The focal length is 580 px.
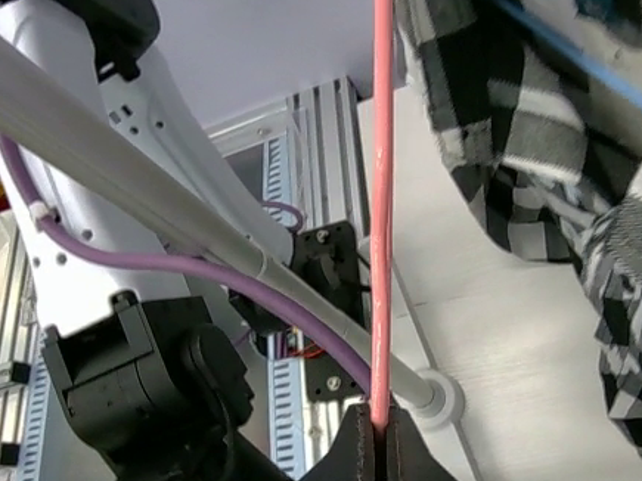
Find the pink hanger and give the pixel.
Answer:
(380, 188)

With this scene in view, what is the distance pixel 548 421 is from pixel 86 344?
38.4cm

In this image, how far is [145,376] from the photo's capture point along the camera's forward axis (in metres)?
0.280

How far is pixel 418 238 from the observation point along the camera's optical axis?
59.5 centimetres

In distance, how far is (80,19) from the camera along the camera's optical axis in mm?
357

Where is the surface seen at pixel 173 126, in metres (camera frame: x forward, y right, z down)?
(0.422, -0.102, -0.079)

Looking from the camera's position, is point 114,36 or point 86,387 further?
point 114,36

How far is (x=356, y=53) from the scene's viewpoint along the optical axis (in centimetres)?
70.8

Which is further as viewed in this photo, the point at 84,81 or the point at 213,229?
the point at 84,81

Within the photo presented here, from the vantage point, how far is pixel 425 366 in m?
0.532

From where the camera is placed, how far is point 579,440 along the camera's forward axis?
468 mm

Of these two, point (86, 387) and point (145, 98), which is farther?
point (145, 98)

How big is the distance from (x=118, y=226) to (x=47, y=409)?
0.514 meters

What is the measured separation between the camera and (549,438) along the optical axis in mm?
478

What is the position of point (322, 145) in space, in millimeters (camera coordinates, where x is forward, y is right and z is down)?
(684, 3, -110)

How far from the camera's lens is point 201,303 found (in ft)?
1.086

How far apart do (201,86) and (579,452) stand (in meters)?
0.640

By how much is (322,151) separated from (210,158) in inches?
9.74
